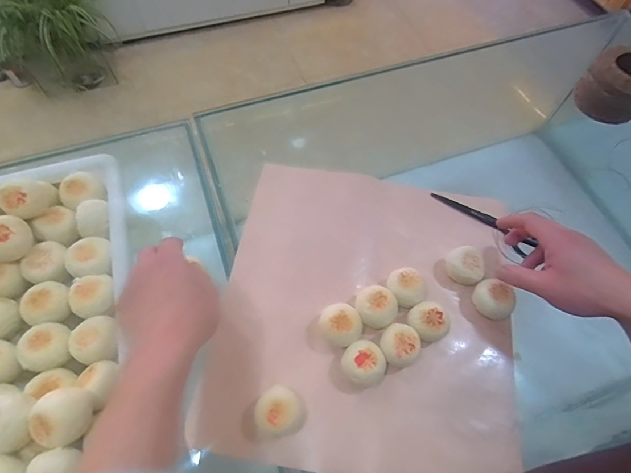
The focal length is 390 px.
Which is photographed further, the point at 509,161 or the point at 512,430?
the point at 509,161

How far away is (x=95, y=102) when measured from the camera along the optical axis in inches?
80.21

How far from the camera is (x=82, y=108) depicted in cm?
200.7

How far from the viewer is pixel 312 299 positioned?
495 mm

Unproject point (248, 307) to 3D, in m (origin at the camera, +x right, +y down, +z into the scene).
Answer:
(-0.084, 0.089, 0.487)

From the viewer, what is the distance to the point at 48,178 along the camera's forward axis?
47.1 centimetres

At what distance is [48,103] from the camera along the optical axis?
1911 mm

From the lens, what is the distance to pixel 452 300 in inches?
19.52

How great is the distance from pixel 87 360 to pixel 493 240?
50.9 cm

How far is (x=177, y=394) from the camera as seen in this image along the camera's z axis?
29.2 cm

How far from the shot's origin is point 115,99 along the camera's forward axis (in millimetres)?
2091

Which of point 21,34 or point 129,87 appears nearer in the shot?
point 21,34

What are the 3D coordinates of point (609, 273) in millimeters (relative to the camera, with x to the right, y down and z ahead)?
(300, 37, 394)

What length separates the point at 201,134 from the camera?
24.31 inches

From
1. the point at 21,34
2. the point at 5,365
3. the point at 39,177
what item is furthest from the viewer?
the point at 21,34

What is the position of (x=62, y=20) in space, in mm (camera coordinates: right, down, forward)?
(-1068, -911, 1633)

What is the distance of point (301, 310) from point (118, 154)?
359 millimetres

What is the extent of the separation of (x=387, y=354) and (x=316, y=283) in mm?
126

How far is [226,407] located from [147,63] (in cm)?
219.9

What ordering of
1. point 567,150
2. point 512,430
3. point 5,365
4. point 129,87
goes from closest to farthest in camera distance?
point 5,365
point 512,430
point 567,150
point 129,87

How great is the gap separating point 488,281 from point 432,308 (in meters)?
0.087

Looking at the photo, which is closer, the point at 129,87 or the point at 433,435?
the point at 433,435

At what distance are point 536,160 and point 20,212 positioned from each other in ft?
3.541
